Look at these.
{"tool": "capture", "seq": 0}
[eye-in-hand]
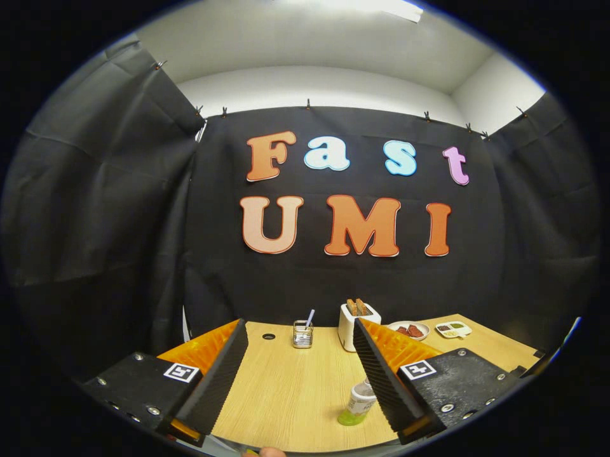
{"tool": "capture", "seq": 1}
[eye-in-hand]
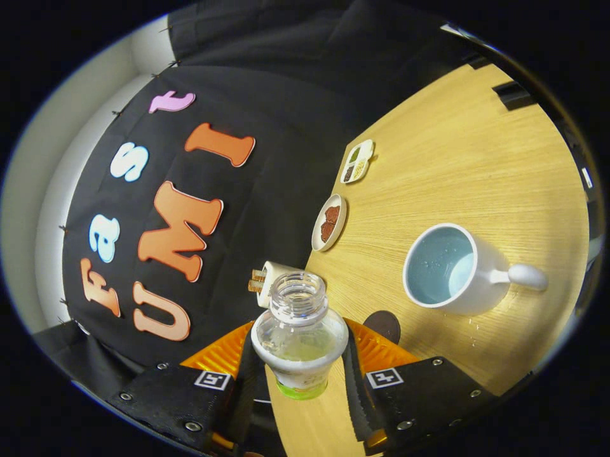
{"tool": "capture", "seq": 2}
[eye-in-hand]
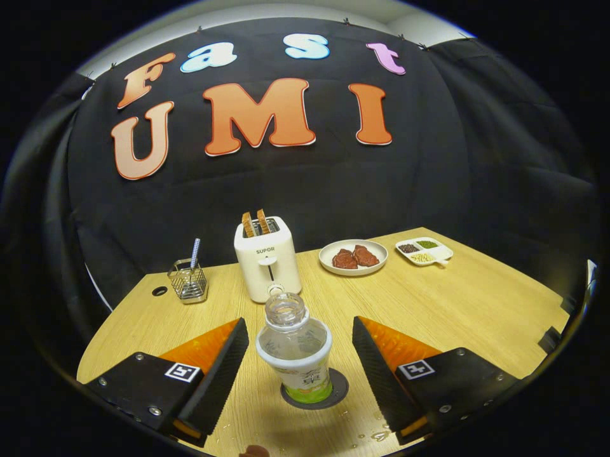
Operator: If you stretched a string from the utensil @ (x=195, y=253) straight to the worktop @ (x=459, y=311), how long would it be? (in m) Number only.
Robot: 0.660
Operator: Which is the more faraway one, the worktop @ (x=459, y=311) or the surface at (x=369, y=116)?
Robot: surface at (x=369, y=116)
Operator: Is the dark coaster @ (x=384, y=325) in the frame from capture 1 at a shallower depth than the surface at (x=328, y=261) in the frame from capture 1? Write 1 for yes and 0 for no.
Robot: 1
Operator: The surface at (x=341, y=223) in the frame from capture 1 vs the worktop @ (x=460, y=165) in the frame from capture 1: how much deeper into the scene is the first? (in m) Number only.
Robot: 0.333
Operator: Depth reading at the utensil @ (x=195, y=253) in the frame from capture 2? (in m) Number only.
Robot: 0.506
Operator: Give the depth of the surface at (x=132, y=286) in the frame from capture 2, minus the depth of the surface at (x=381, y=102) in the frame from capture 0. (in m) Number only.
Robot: -0.509
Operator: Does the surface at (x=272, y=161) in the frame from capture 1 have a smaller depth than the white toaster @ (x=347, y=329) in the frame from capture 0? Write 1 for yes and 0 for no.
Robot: 0
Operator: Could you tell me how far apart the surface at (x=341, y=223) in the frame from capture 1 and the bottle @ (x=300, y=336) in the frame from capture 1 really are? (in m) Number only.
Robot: 0.526
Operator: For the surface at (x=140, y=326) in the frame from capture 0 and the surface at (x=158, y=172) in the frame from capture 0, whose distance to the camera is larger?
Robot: surface at (x=158, y=172) in the frame from capture 0
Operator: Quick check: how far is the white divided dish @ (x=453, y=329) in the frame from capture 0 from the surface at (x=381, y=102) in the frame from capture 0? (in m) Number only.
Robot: 1.637
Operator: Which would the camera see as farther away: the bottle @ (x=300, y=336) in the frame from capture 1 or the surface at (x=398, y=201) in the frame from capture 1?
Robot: surface at (x=398, y=201) in the frame from capture 1
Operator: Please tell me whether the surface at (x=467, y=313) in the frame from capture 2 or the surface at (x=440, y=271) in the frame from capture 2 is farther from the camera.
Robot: surface at (x=440, y=271) in the frame from capture 2
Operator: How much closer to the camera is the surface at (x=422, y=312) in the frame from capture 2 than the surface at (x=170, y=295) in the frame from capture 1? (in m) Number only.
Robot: 0.348
